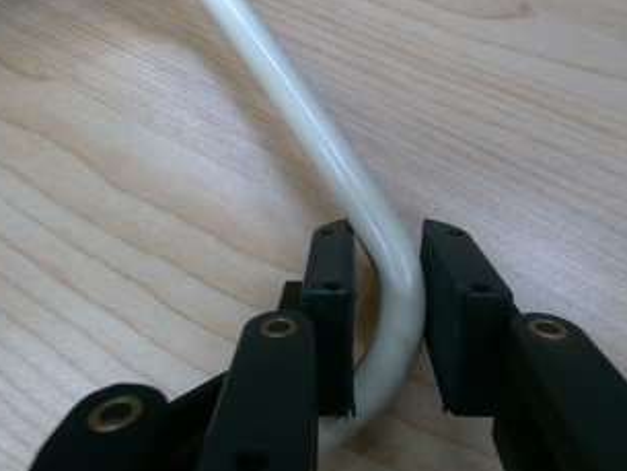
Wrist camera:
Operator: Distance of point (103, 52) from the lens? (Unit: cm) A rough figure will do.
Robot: 14 centimeters
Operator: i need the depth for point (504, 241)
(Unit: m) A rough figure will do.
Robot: 0.12 meters
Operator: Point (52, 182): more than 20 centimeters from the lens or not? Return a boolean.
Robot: false
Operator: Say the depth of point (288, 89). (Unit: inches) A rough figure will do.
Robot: 4 inches
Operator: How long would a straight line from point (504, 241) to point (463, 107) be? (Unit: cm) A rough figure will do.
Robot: 4 centimeters
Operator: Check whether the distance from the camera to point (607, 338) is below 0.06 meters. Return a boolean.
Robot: false
